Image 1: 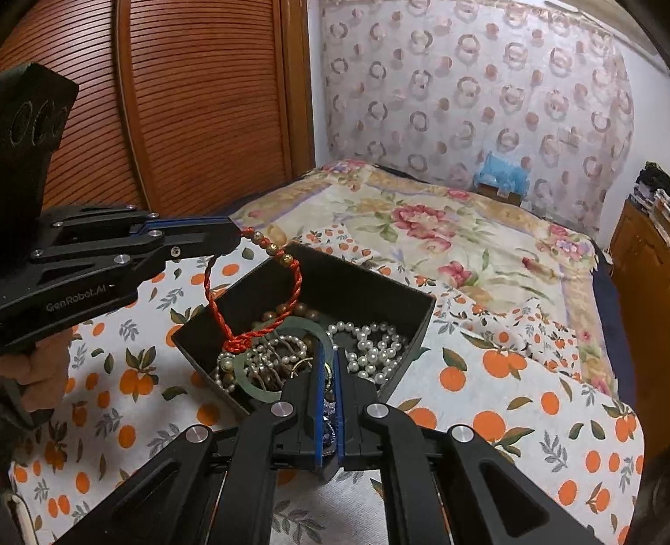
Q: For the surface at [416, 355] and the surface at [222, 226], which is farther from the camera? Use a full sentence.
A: Out of the surface at [416, 355] and the surface at [222, 226], the one further from the camera is the surface at [416, 355].
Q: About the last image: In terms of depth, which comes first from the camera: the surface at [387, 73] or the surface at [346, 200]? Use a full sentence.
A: Looking at the surface at [387, 73] and the surface at [346, 200], the camera sits closer to the surface at [346, 200].
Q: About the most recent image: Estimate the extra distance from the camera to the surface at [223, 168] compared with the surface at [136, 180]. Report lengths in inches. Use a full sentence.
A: The surface at [223, 168] is more remote from the camera than the surface at [136, 180] by 10.5 inches.
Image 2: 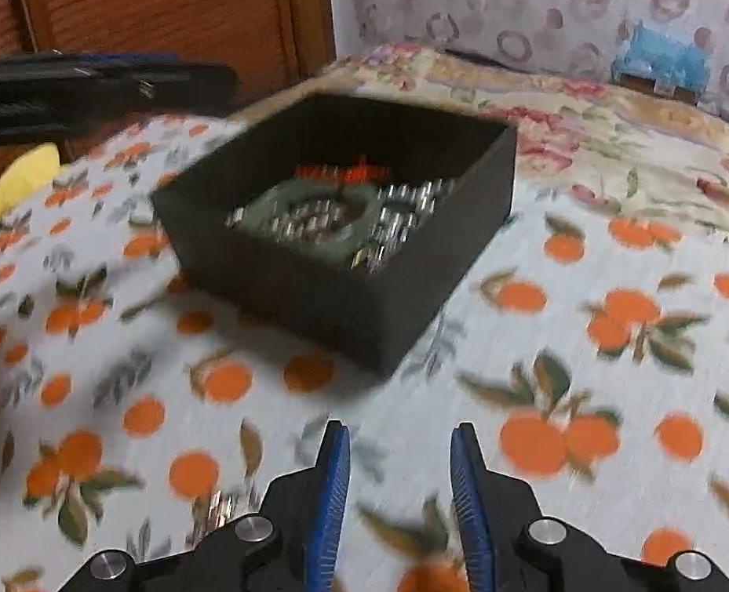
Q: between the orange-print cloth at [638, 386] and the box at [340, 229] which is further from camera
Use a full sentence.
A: Of the orange-print cloth at [638, 386] and the box at [340, 229], the one farther from the camera is the box.
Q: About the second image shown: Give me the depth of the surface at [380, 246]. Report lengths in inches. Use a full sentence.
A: The surface at [380, 246] is at a depth of 8.2 inches.
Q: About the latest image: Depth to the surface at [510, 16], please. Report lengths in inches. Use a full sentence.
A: From where the picture was taken, the surface at [510, 16] is about 67.4 inches away.
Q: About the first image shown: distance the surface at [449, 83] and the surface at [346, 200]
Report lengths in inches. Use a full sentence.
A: The straight-line distance between the surface at [449, 83] and the surface at [346, 200] is 48.7 inches.
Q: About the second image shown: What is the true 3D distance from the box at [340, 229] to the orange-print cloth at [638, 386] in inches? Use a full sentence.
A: The real-world distance between the box at [340, 229] and the orange-print cloth at [638, 386] is approximately 5.8 inches.
